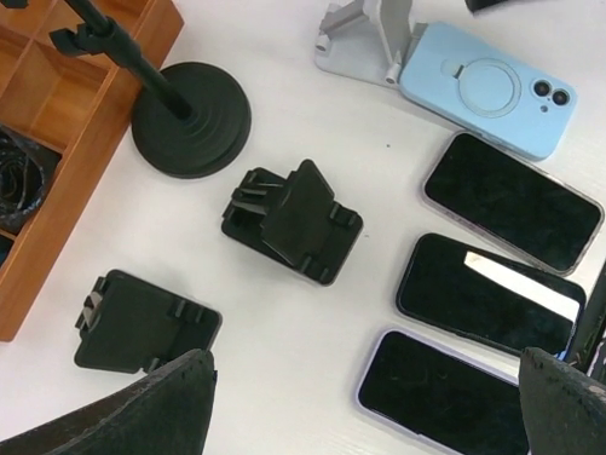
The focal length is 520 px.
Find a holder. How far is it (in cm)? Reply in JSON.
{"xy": [286, 218], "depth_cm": 37.9}
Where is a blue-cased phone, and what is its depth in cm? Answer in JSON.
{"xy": [463, 79], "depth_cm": 46.0}
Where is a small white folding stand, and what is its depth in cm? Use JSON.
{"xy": [364, 41], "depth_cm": 48.0}
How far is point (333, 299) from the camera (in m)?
0.459
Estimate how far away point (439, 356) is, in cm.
43.4
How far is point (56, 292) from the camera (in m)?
0.476
